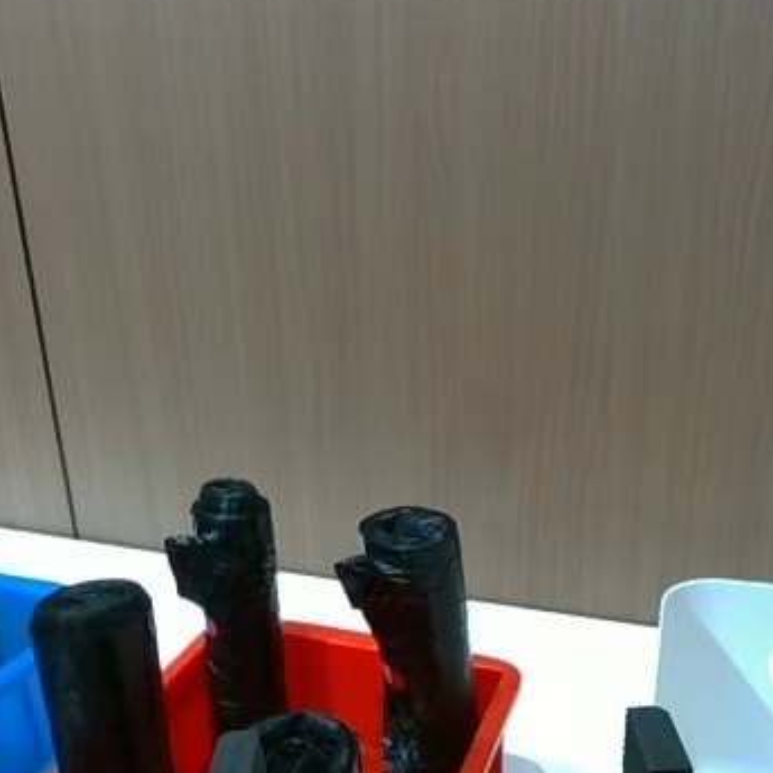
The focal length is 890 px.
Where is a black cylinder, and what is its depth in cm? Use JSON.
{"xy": [97, 653], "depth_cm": 32.6}
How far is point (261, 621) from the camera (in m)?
0.449
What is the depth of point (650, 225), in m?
0.531
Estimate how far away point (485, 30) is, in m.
0.520
